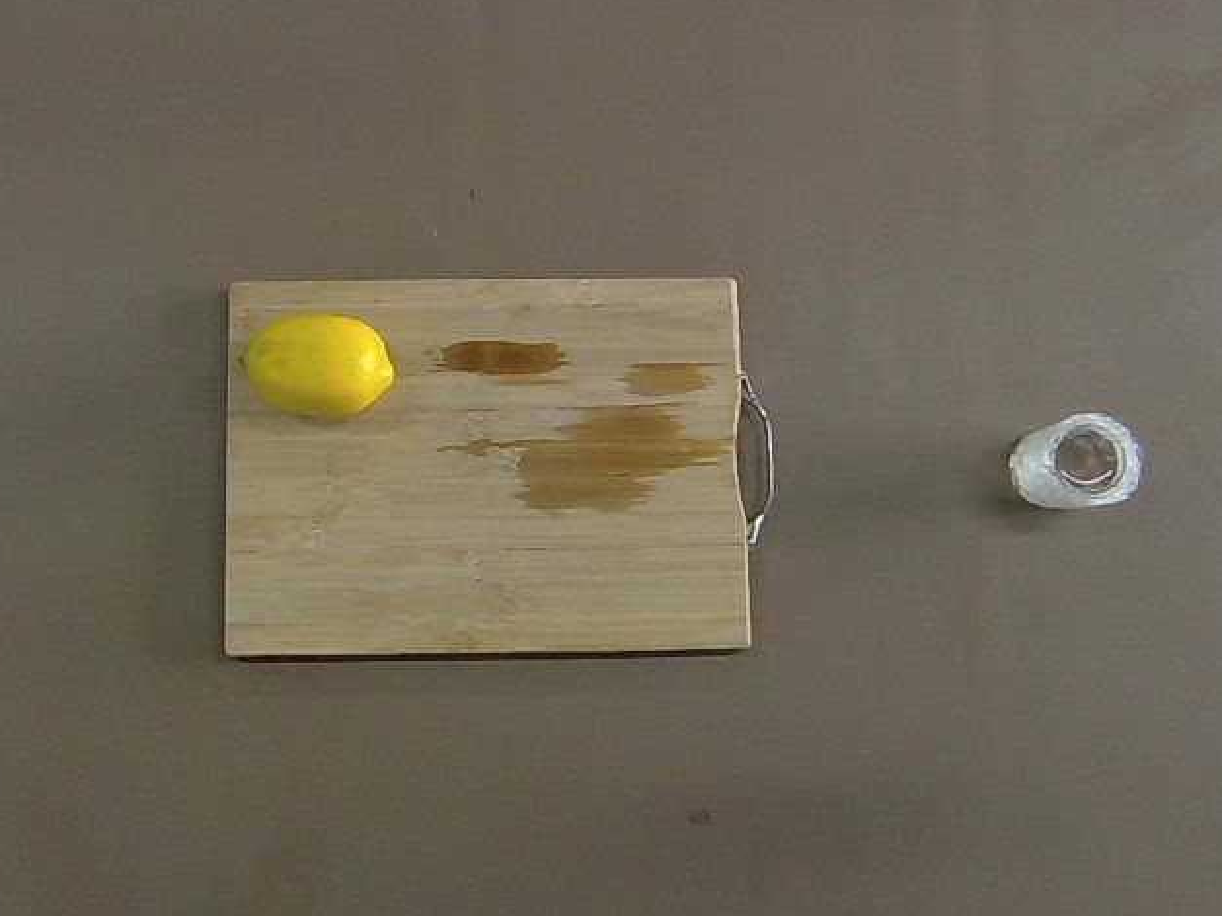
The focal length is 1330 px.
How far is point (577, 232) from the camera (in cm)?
90.1
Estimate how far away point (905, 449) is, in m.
0.884
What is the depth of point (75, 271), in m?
0.893
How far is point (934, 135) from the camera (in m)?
0.920
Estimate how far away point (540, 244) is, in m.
0.899
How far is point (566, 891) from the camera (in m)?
0.841
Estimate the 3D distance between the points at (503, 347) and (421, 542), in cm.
13.8
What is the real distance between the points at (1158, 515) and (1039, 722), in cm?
16.1
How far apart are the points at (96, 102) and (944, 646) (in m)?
0.672
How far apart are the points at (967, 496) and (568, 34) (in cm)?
41.4
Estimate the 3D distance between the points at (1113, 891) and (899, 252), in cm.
43.3
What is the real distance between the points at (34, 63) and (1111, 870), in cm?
88.9
